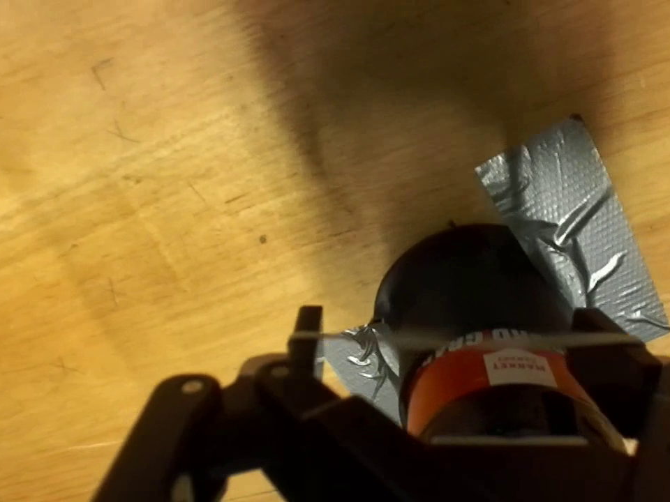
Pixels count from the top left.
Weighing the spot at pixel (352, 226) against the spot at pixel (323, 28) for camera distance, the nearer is the spot at pixel (323, 28).
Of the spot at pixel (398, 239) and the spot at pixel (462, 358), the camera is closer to the spot at pixel (462, 358).
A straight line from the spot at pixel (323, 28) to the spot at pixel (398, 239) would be 101 mm long.
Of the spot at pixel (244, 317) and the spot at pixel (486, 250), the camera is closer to the spot at pixel (486, 250).
